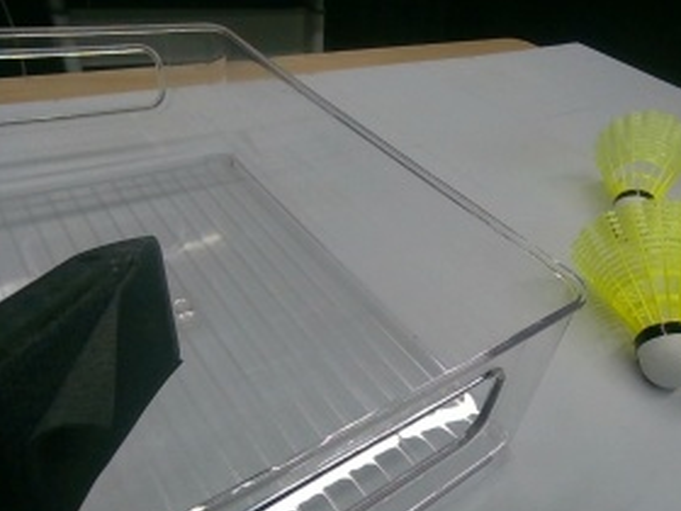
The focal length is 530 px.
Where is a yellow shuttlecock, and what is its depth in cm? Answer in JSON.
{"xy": [638, 246], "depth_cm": 25.0}
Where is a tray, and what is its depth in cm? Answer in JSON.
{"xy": [373, 310], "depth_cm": 24.8}
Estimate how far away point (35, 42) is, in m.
0.234
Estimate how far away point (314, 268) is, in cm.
26.4
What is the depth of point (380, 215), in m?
0.222
